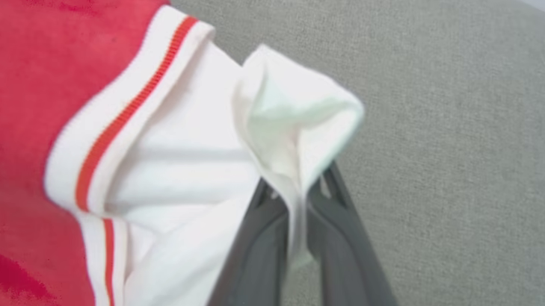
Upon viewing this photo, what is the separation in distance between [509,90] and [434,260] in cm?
16.7

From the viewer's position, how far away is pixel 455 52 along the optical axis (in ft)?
0.993

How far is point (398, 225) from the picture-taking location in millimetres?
244

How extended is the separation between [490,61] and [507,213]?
0.448ft

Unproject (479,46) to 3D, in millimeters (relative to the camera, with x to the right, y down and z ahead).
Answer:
(187, -96, 311)

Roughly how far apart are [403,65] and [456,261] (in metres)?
0.154

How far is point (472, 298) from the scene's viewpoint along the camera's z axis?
0.235 metres

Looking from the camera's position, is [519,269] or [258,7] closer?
[519,269]

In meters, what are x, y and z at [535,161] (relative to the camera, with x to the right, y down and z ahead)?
(0.210, 0.007, 0.276)

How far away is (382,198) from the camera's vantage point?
24.8cm

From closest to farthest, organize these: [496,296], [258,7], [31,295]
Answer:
1. [31,295]
2. [496,296]
3. [258,7]

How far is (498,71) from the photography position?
11.91 inches

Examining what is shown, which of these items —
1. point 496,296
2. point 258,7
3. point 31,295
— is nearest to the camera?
point 31,295

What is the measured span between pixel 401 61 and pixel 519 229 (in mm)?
154

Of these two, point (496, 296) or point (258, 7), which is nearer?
point (496, 296)

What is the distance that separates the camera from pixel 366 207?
0.802ft

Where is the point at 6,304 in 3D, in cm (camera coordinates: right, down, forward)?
(-12.8, 7.3, 18.4)

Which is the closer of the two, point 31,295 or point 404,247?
point 31,295

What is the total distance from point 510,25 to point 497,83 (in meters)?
0.081

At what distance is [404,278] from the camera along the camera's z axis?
234mm

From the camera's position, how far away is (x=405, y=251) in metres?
0.239

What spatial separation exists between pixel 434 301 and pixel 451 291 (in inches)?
0.54

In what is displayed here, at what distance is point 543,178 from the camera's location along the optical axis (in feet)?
0.891
